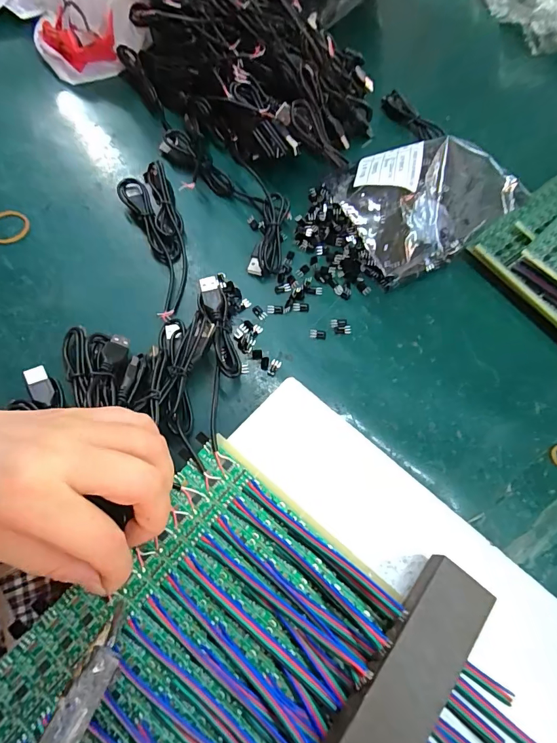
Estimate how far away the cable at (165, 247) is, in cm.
32.2
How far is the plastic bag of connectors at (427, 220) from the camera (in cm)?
32.6
